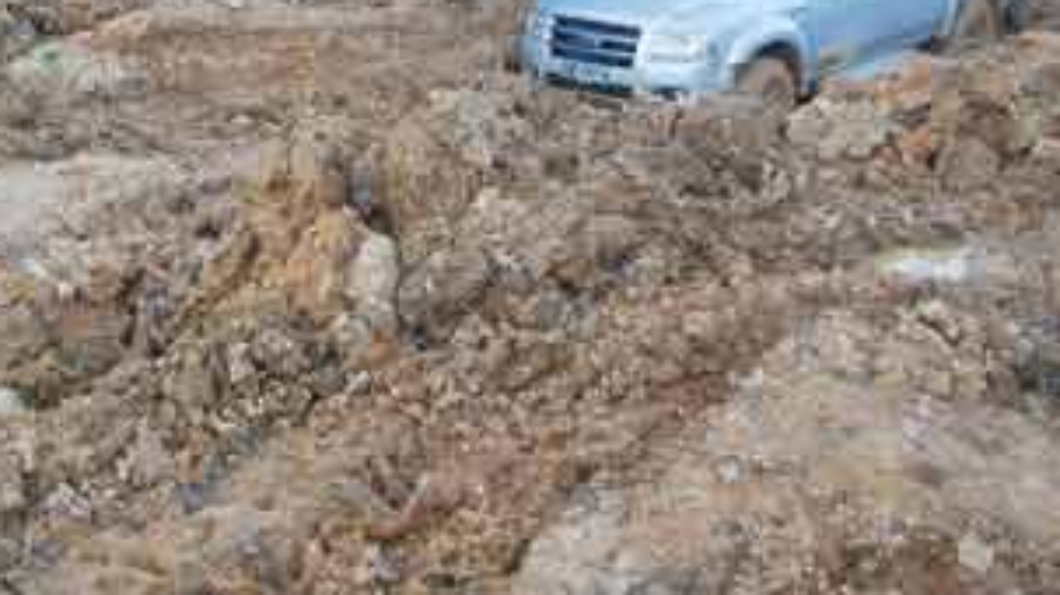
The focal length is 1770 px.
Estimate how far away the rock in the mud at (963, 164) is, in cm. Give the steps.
Edges: (934, 164), (1000, 164)
Physical span: about 34.6 cm
Span in pixels = 1000 - 934 = 66 px
Distance from the camera = focal length * physical span / span in pixels = 1770 * 34.6 / 66 = 927.9 cm
